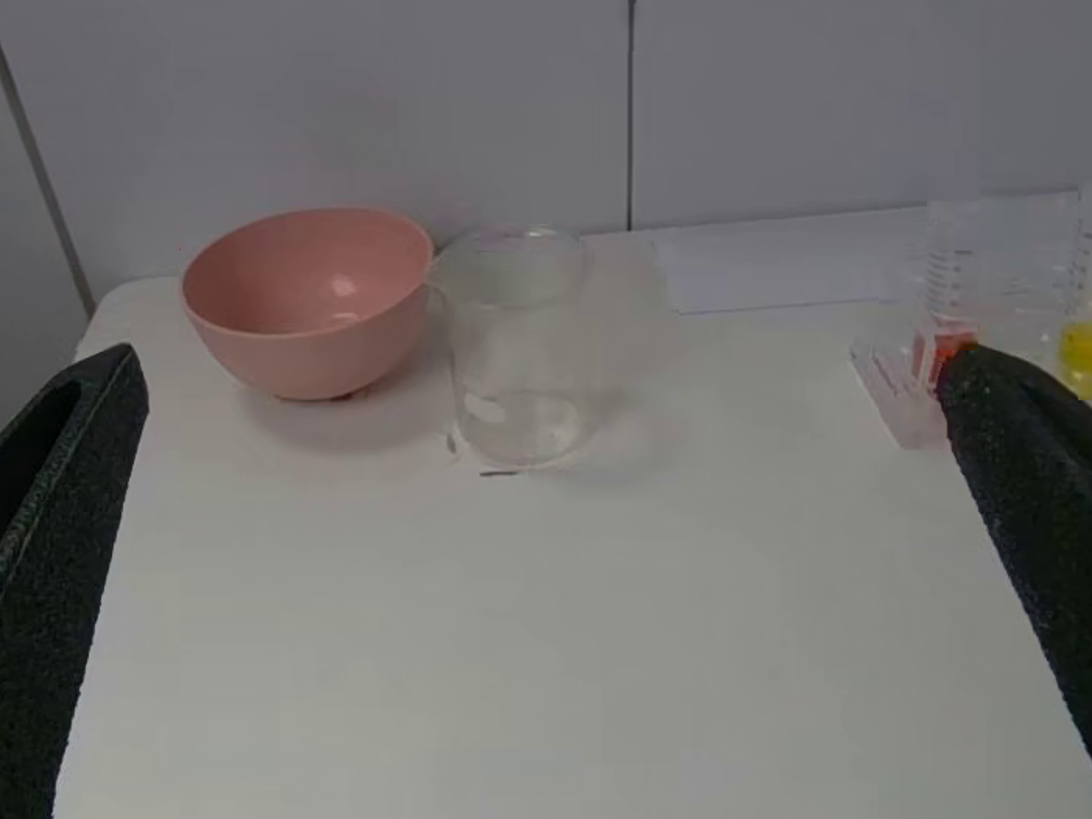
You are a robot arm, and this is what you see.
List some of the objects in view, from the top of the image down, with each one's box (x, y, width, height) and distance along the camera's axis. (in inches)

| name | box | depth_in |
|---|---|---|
| clear graduated tube | [911, 202, 67, 192] | 22.6 |
| white paper sheet | [645, 207, 280, 108] | 25.7 |
| pink bowl | [182, 209, 251, 191] | 25.3 |
| clear glass beaker | [432, 227, 162, 240] | 26.0 |

